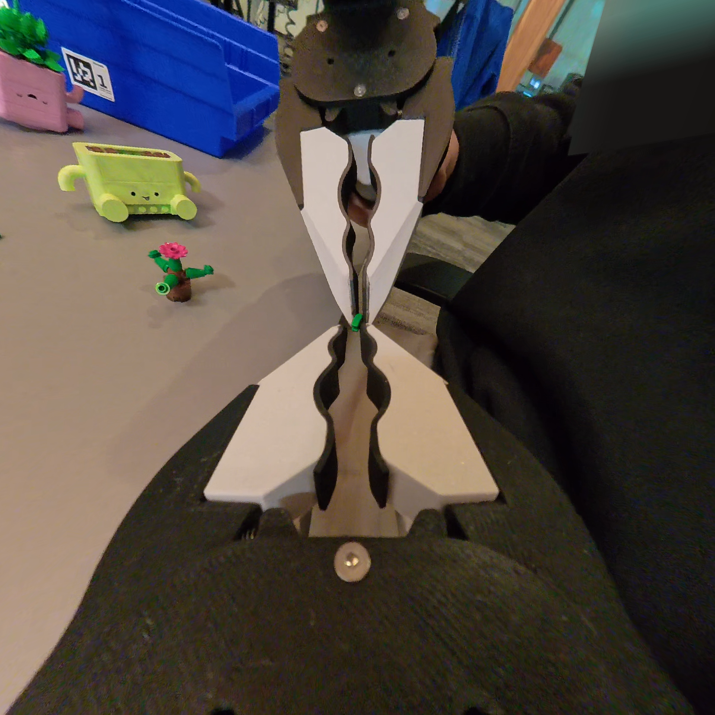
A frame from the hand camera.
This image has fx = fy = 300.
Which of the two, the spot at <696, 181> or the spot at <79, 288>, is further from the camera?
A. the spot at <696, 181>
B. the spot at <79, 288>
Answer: B
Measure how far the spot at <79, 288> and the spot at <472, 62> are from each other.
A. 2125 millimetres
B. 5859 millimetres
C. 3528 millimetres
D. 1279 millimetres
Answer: A
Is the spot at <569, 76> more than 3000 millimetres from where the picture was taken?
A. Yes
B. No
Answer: A
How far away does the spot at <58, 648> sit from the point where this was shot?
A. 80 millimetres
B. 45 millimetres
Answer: B
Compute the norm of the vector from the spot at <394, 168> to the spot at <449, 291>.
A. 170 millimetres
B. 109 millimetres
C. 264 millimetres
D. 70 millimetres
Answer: C
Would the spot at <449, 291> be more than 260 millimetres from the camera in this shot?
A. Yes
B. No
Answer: A
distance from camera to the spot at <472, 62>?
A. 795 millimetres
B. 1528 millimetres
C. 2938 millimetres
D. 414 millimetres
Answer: B
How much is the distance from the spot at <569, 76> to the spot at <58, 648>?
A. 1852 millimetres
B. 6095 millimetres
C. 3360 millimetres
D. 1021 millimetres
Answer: B
